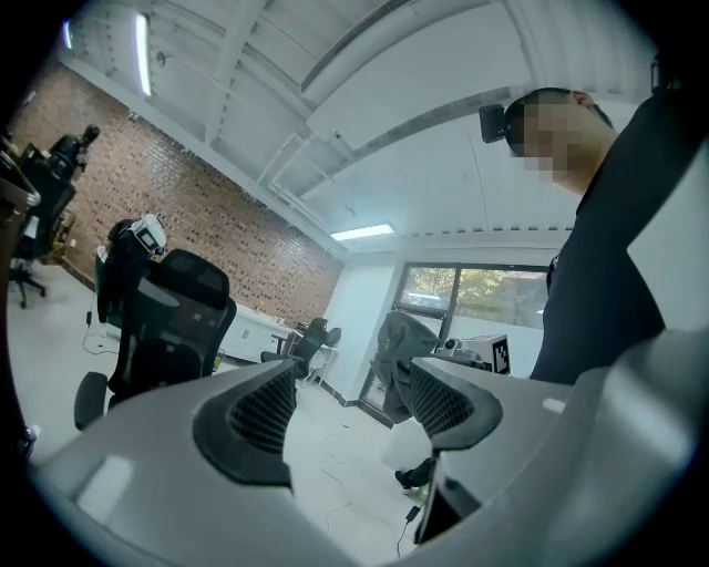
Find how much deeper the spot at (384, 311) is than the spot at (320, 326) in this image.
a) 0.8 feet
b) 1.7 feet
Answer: b
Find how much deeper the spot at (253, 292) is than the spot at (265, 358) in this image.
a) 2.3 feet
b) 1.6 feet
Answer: a
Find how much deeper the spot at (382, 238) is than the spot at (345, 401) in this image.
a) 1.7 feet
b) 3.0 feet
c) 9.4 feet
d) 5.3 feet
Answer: b
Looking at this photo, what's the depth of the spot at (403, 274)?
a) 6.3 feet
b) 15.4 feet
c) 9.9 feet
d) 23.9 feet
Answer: c
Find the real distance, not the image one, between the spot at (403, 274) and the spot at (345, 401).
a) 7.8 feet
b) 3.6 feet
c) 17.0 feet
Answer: a
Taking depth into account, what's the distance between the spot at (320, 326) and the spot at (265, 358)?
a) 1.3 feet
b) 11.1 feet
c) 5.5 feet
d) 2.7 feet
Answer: d
